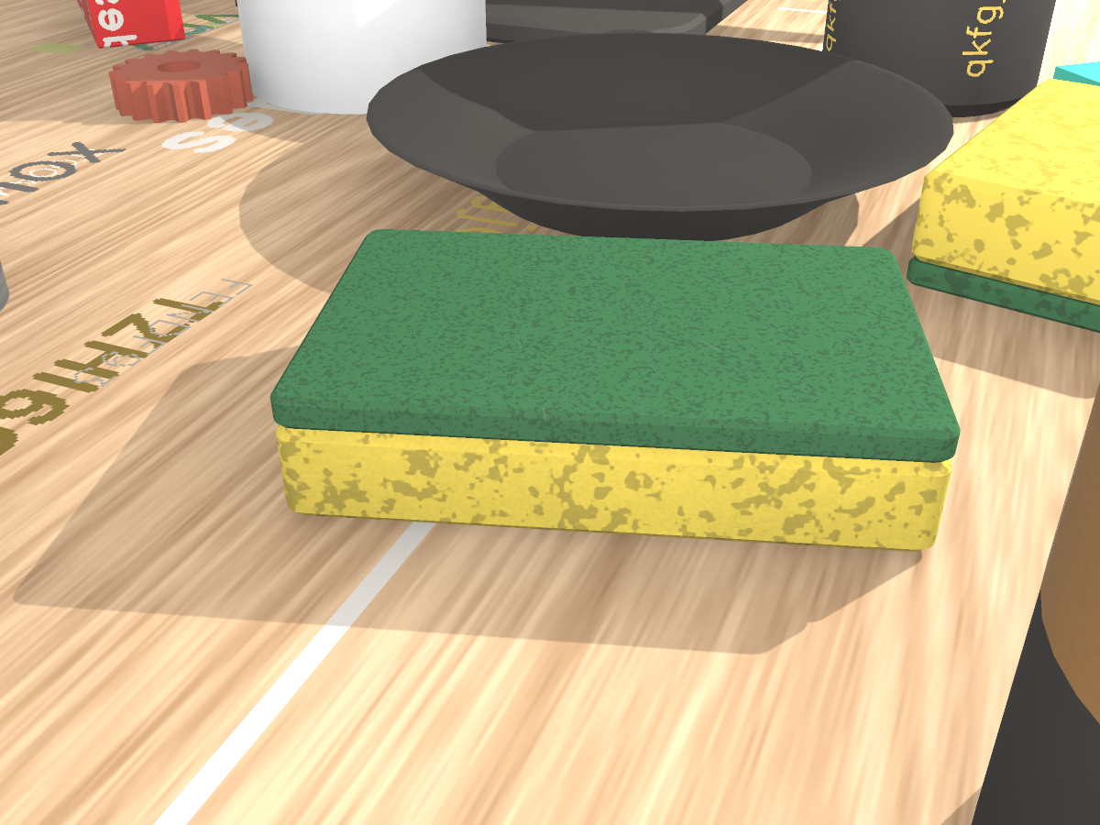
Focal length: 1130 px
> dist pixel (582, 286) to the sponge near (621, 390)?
3.9 cm.
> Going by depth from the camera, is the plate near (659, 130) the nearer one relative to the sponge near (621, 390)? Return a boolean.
False
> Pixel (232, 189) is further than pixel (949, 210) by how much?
7.0 cm.
